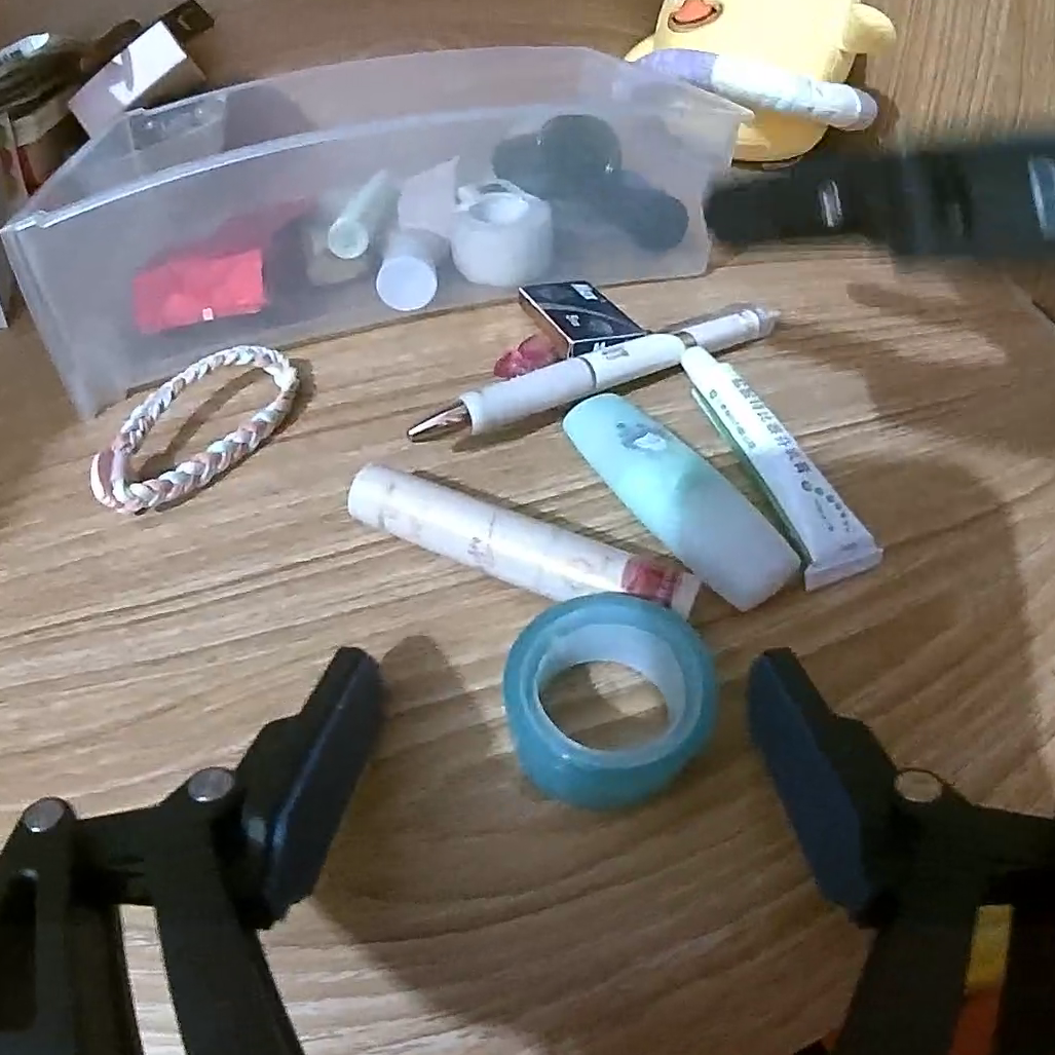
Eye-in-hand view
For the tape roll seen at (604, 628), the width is 37mm.
